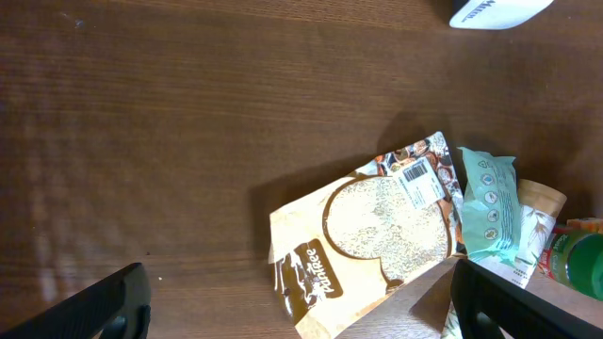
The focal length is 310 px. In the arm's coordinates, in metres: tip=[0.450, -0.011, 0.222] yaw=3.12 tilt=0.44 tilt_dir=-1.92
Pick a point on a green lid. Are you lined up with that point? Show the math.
Green lid: at (585, 264)
Where the gripper would land: (267, 193)
Error right in the image ≈ 0.311 m
Error up in the image ≈ -0.063 m
Image right, in the arm's axes = (cos(yaw), sin(yaw)) = (cos(3.12), sin(3.12)) = (-1.000, 0.022)
Image up, in the arm's axes = (-sin(yaw), cos(yaw)) = (-0.022, -1.000)
Move = error right × image right + error up × image up = 0.311 × (-1.000, 0.022) + (-0.063) × (-0.022, -1.000) = (-0.310, 0.070) m
Goal = tip + move = (0.450, -0.011) + (-0.310, 0.070) = (0.140, 0.059) m
Length of the move = √((-0.310)² + 0.070²) = 0.318 m
Lined up (within 0.02 m)? 0.318 ≥ 0.02, so no
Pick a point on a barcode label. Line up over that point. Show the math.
Barcode label: at (417, 179)
Where the gripper would land: (267, 193)
Error right in the image ≈ 0.162 m
Error up in the image ≈ 0.016 m
Image right, in the arm's axes = (cos(yaw), sin(yaw)) = (cos(3.12), sin(3.12)) = (-1.000, 0.022)
Image up, in the arm's axes = (-sin(yaw), cos(yaw)) = (-0.022, -1.000)
Move = error right × image right + error up × image up = 0.162 × (-1.000, 0.022) + 0.016 × (-0.022, -1.000) = (-0.162, -0.012) m
Goal = tip + move = (0.450, -0.011) + (-0.162, -0.012) = (0.288, -0.023) m
Length of the move = √((-0.162)² + (-0.012)²) = 0.162 m
Lined up before moving (within 0.02 m)? 0.162 ≥ 0.02, so no
